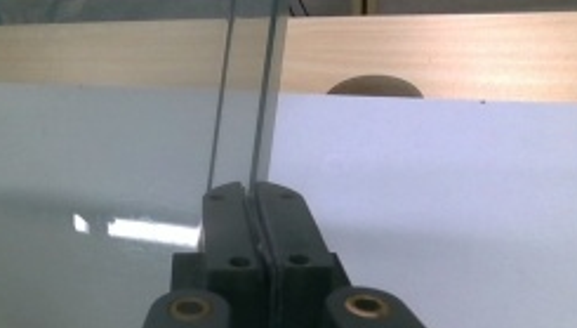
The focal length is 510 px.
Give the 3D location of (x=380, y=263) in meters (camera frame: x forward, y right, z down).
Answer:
(0.179, 0.030, 0.034)

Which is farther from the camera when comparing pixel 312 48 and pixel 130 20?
pixel 312 48

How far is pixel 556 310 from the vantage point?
163 mm

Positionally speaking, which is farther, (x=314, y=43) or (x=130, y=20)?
(x=314, y=43)

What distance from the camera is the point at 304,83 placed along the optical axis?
0.955 feet

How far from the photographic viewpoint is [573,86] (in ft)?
0.88

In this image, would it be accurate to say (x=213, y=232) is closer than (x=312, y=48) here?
Yes

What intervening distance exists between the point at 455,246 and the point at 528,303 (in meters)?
0.03

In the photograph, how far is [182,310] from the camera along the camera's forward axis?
71mm

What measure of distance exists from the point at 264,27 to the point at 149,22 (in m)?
0.04

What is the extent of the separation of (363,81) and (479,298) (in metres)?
0.15

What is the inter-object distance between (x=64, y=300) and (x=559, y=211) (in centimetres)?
16.9

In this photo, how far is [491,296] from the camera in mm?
168

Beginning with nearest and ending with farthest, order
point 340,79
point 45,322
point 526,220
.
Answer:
point 45,322, point 526,220, point 340,79

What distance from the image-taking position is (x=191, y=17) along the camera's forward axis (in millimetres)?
170

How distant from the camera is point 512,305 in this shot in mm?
165

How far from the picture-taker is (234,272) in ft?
0.26

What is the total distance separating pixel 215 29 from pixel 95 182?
6.4 cm

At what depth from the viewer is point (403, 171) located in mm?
208

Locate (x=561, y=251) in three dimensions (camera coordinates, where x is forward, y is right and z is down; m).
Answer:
(0.178, 0.086, 0.028)

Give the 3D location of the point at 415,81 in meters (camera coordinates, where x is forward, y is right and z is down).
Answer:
(0.282, 0.064, -0.042)

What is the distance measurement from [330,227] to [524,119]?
3.65 inches

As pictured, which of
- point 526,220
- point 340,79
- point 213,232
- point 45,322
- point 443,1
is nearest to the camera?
point 213,232
